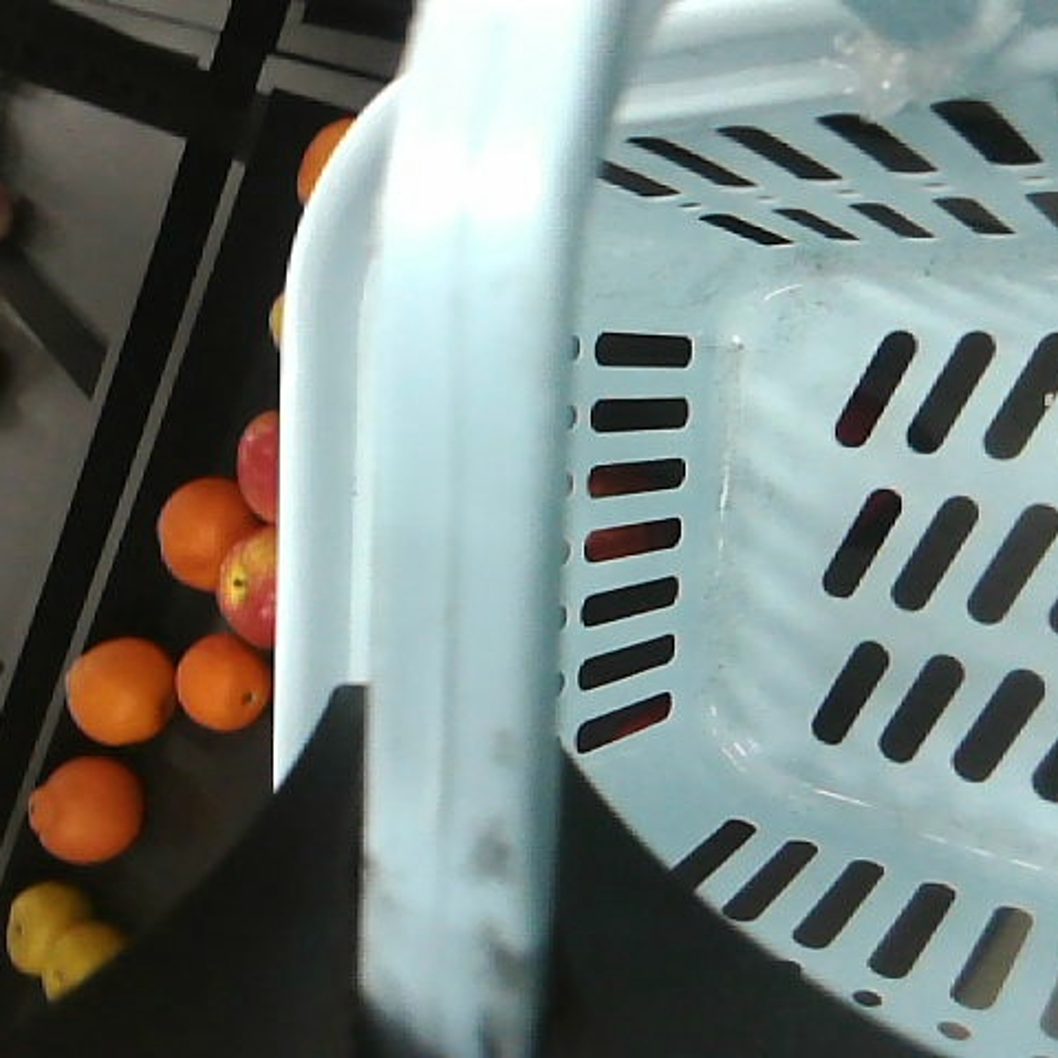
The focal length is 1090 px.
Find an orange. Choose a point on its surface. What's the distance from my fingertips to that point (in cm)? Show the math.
Where the fingertips would meet: at (434, 754), depth ~ 12.0 cm
Orange: at (221, 673), depth ~ 84.3 cm
Forward = object depth - fingertip depth = 84.3 - 12.0 = 72.3 cm
Right of the fingertips ~ -16.3 cm
Down from the fingertips ~ 11.8 cm
Straight-line distance = sqrt(forward**2 + right**2 + down**2) = sqrt(72.3**2 + (-16.3)**2 + 11.8**2) = 75.0 cm
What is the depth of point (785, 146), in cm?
19.3
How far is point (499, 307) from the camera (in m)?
0.074
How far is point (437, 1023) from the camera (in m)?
0.078
